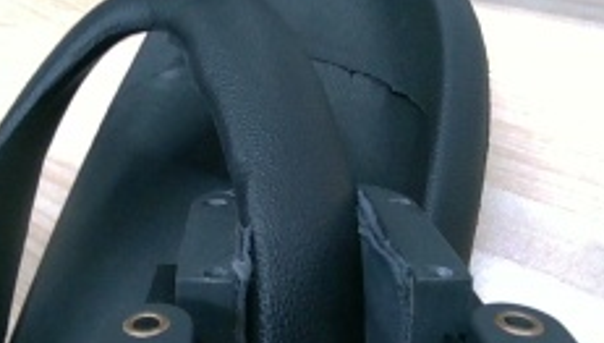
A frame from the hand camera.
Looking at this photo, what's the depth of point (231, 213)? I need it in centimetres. Maybe 8.8 centimeters.
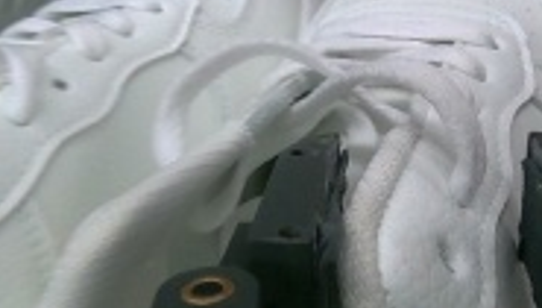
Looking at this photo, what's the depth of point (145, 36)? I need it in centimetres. Maybe 18.0 centimeters.
